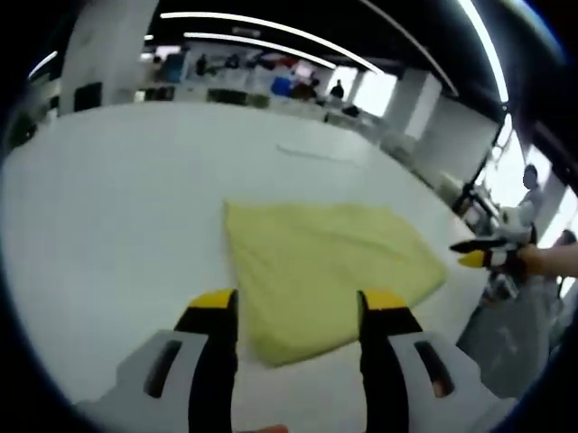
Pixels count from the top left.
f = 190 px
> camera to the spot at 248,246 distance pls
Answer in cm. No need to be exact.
21
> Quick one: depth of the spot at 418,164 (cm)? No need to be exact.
446
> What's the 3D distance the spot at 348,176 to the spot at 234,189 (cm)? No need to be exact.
32
